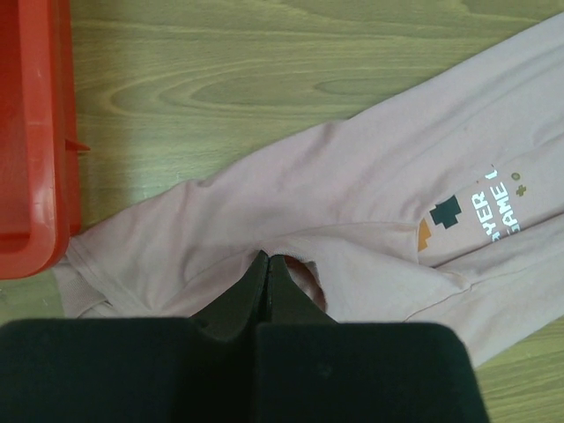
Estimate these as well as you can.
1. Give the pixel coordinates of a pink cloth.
(291, 211)
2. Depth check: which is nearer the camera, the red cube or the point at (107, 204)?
No red cube visible
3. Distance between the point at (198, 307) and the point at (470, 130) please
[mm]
264 millimeters
